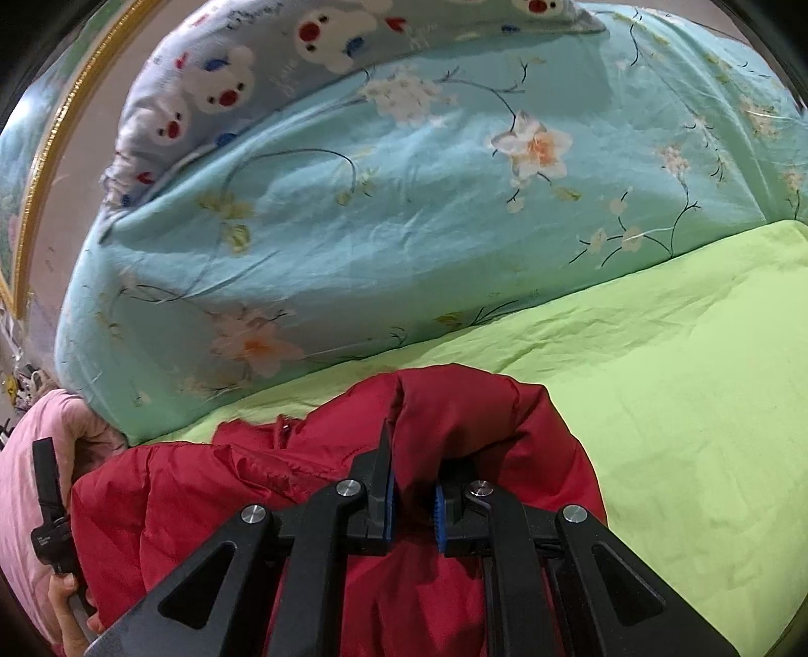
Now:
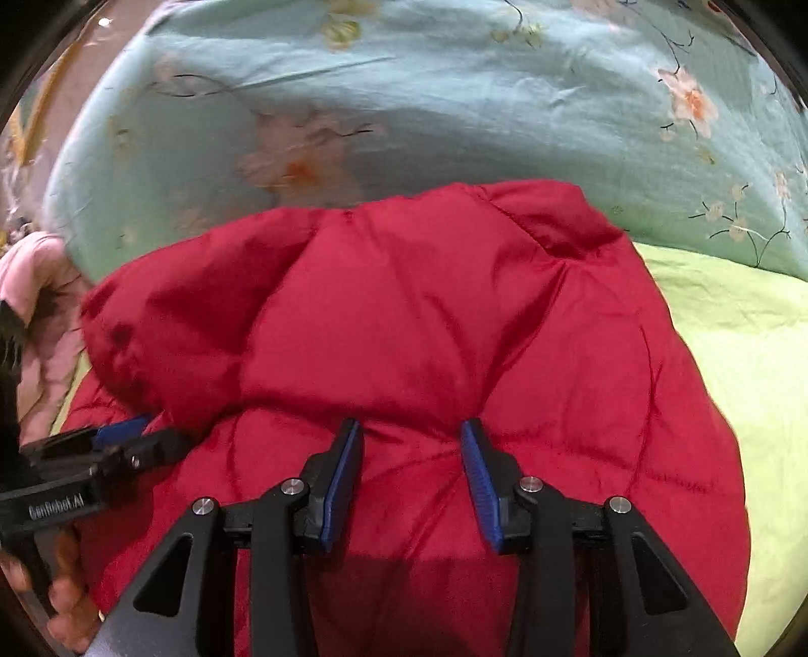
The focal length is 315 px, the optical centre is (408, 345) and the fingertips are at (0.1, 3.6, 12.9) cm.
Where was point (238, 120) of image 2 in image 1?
[197, 318]
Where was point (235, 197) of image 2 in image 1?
[217, 367]
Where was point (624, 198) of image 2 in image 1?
[496, 282]
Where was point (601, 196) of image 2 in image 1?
[473, 292]
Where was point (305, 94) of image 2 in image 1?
[233, 297]
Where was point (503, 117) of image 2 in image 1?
[368, 271]
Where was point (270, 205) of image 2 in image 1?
[244, 369]
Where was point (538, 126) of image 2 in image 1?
[396, 266]
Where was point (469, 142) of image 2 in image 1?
[352, 300]
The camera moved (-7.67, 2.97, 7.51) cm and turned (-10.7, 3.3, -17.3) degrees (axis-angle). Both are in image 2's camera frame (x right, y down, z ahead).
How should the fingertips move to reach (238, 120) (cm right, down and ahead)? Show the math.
Same point in image 1: (197, 318)
Lens distortion: too large to triangulate
Depth ≈ 16.4 cm
Right of the camera ≈ -12.8 cm
Down from the camera ≈ -16.8 cm
From the fingertips = (right, down, depth) - fingertips = (-12.8, -16.8, 16.4) - (0.1, 3.6, 12.9) = (-12.9, -20.4, 3.5) cm
Between the fingers? no
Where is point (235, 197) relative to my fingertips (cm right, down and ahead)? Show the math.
Same point in image 1: (217, 367)
Lens distortion: too large to triangulate
Depth ≈ 22.3 cm
Right of the camera ≈ -15.2 cm
Down from the camera ≈ -13.0 cm
From the fingertips = (right, down, depth) - fingertips = (-15.2, -13.0, 22.3) - (0.1, 3.6, 12.9) = (-15.3, -16.6, 9.4) cm
Between the fingers? no
